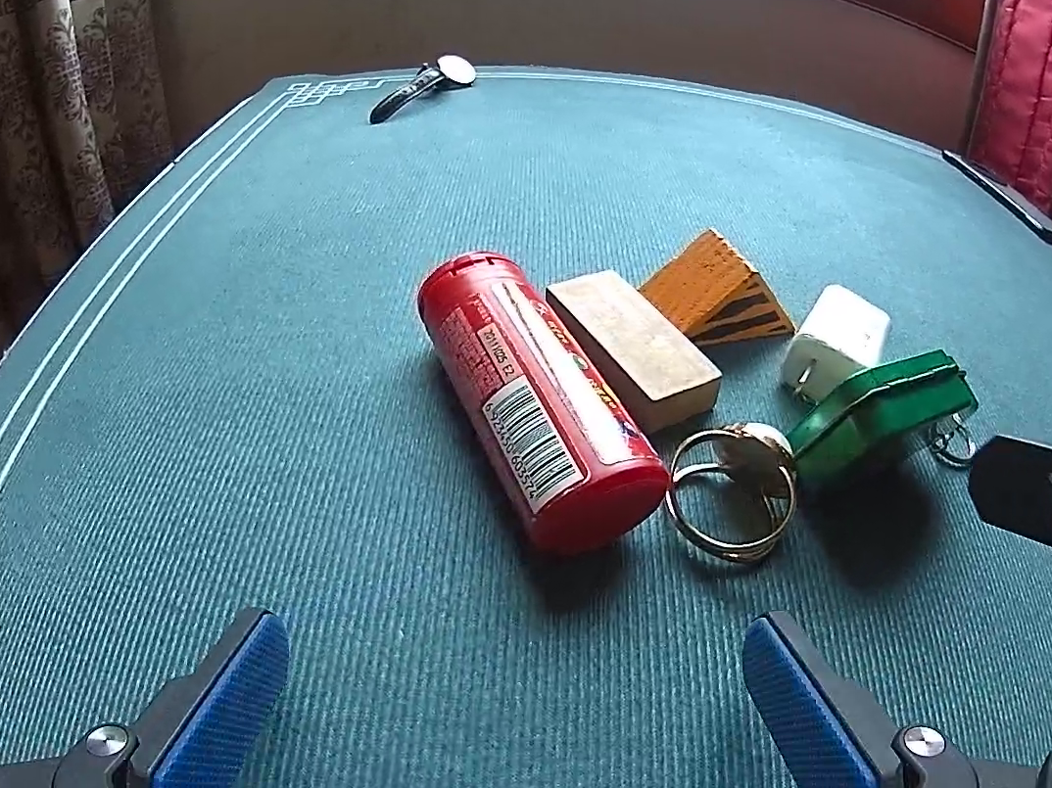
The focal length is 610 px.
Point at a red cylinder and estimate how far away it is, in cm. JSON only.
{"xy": [578, 471], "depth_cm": 12.3}
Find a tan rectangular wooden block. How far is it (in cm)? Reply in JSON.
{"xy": [665, 383], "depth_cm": 16.1}
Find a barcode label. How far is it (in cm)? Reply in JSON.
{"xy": [518, 418], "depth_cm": 13.5}
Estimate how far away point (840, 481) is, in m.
0.138
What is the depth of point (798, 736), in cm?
8.4
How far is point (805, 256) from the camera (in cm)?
24.3
